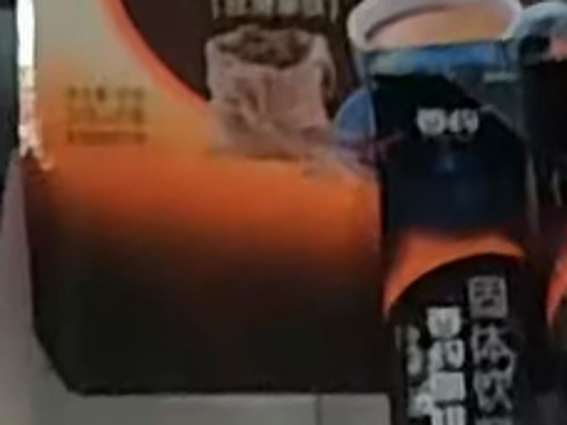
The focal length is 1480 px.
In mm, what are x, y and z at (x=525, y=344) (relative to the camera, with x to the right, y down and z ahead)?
(66, 36, 395)

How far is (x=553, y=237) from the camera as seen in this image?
39.9cm

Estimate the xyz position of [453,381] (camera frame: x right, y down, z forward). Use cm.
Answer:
(4.6, 4.5, 39.1)

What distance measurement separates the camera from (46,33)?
413 mm

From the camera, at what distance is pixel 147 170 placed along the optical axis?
0.420 m

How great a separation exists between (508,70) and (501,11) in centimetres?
1.7

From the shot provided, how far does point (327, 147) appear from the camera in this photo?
41.9 cm

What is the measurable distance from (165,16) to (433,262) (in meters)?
0.101

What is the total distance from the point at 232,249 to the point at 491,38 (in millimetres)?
95

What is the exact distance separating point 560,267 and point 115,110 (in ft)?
0.429

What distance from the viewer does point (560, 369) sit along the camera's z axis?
393mm

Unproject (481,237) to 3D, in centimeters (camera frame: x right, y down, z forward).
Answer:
(5.4, 0.7, 40.1)

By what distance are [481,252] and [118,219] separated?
104 millimetres

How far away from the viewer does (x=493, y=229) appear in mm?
402

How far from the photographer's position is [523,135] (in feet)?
1.337

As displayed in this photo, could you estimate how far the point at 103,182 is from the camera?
42.0cm

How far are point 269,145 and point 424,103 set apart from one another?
4.5 cm

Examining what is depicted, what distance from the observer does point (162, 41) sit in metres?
0.417
